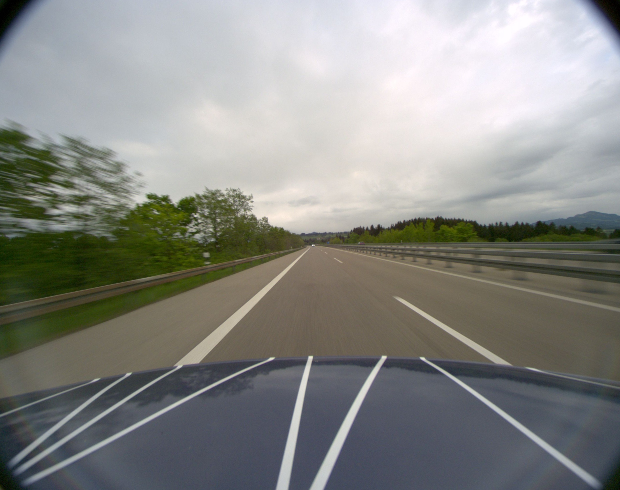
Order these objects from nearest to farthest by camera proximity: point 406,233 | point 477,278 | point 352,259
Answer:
point 477,278 < point 352,259 < point 406,233

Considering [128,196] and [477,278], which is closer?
[477,278]

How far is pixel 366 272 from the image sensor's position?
39.0ft

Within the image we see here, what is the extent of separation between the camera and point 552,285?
22.9 feet

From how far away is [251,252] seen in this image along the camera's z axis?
3793 centimetres

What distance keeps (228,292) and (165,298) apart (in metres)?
2.10

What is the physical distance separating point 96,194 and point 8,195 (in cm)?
327

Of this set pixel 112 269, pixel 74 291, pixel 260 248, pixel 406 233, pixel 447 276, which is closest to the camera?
pixel 447 276

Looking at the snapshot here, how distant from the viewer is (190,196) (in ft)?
84.1

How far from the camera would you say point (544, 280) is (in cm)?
765

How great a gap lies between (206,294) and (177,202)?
20.3 m

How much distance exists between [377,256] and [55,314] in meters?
22.5

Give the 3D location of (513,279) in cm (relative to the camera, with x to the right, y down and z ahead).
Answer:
(758, 120, 817)

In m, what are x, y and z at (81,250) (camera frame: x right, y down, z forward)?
(-11.82, 0.17, 11.20)

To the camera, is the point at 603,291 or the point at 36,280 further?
the point at 36,280

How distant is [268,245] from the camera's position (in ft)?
172

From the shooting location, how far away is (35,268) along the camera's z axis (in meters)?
9.46

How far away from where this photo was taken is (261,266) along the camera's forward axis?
1839cm

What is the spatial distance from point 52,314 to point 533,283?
13057mm

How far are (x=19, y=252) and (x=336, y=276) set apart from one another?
49.4ft

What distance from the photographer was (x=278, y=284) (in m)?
9.37

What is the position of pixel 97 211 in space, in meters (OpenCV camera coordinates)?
(-12.42, -2.09, 12.63)
